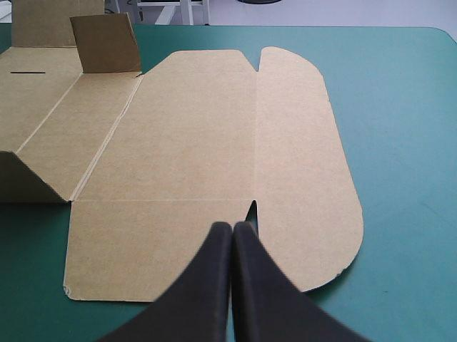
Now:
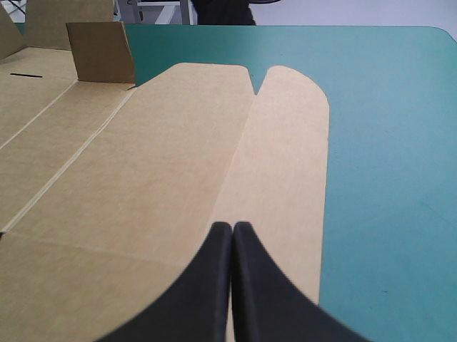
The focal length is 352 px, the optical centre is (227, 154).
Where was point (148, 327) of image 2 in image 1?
on the gripper
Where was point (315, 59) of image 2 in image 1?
[316, 59]
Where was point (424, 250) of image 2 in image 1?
[424, 250]
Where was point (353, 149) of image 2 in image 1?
[354, 150]
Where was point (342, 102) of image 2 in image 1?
[342, 102]
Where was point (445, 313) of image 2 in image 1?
[445, 312]
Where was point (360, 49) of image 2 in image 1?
[361, 49]
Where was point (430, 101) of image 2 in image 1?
[430, 101]
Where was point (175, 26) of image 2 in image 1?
[175, 27]
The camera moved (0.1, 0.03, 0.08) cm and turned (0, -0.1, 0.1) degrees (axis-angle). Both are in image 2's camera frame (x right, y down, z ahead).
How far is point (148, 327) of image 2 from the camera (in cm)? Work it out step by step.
Same point in image 1: it moves with the camera, so can't triangulate
Depth ≈ 6.3 cm
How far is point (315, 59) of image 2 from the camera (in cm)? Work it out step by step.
Same point in image 1: (316, 59)
Lens distortion: small
Without the rotation = (316, 59) rotated by (0, 0.1, -0.1) degrees = (316, 59)
Parallax in x = 316 - 315 = 1 px, too small to triangulate
Depth ≈ 59.0 cm
